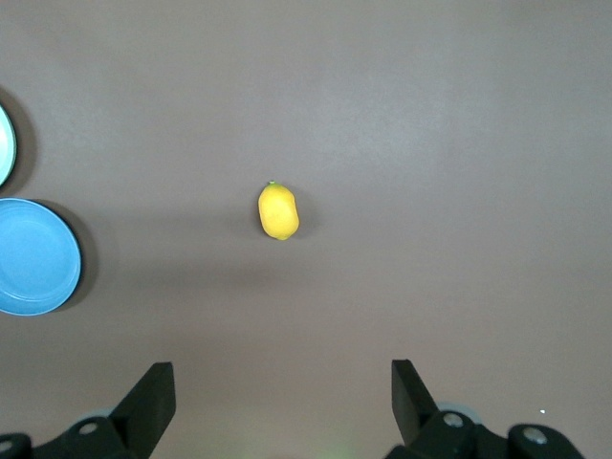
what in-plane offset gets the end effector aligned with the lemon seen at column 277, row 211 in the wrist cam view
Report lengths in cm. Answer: left: 3.1 cm and up: 4.2 cm
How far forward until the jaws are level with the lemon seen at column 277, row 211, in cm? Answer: 40.2 cm
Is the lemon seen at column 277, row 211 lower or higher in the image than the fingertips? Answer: higher
